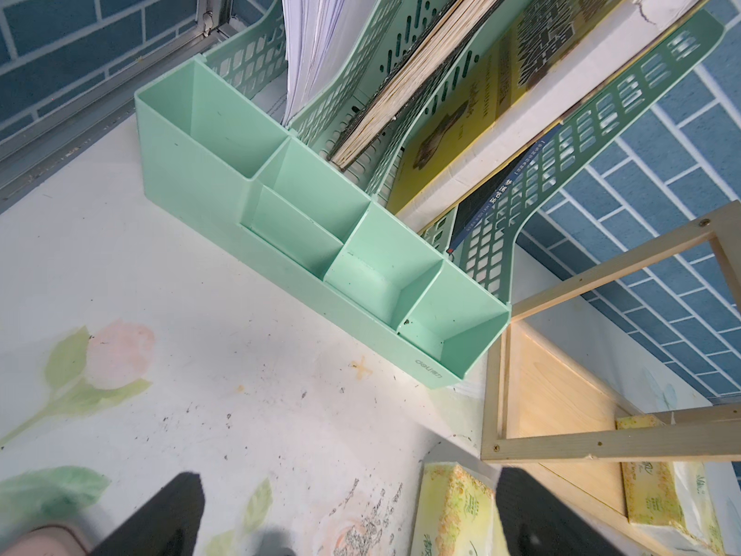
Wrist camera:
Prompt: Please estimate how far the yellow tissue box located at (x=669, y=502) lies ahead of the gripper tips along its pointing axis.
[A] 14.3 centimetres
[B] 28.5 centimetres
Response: A

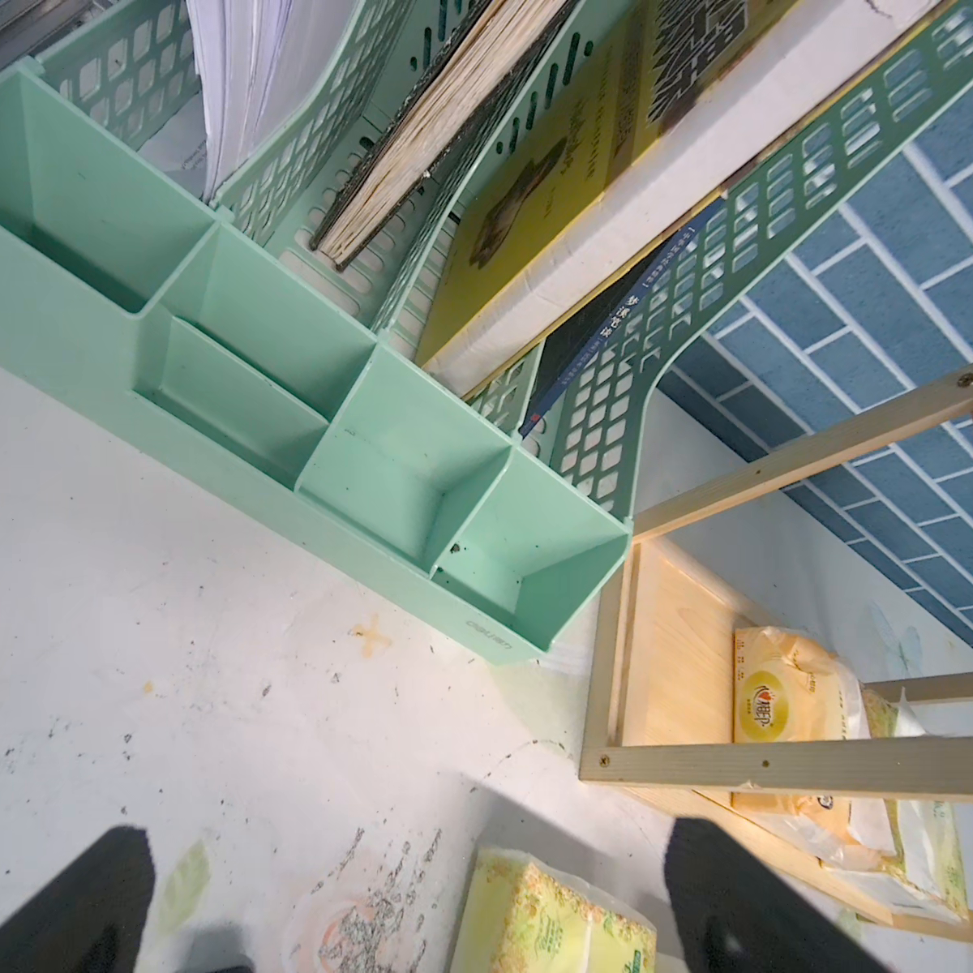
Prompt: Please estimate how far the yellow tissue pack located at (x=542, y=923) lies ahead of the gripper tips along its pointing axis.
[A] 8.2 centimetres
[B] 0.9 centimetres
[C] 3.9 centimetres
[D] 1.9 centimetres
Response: A

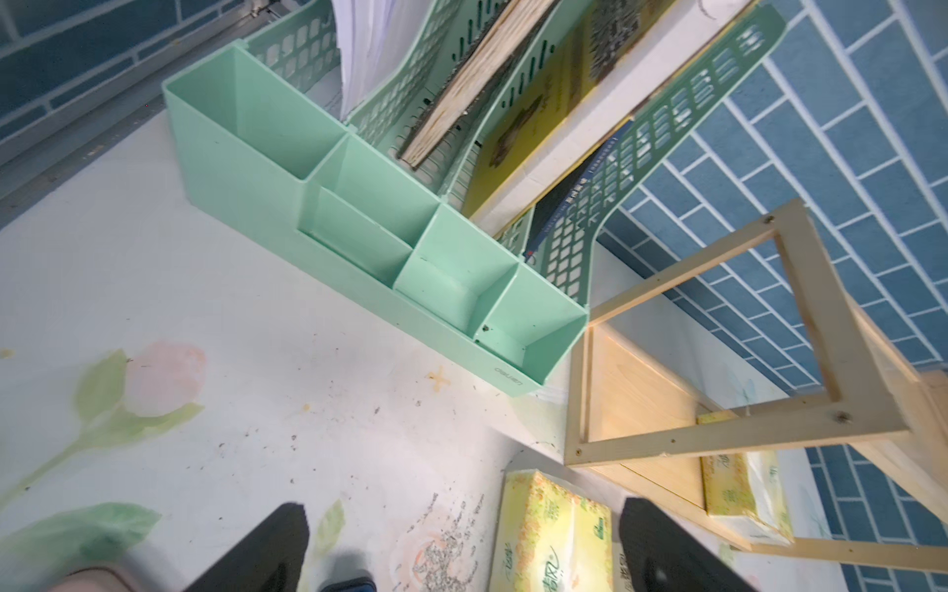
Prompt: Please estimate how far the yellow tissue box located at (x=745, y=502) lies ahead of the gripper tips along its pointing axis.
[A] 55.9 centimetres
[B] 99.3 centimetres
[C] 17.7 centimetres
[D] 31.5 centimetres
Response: C

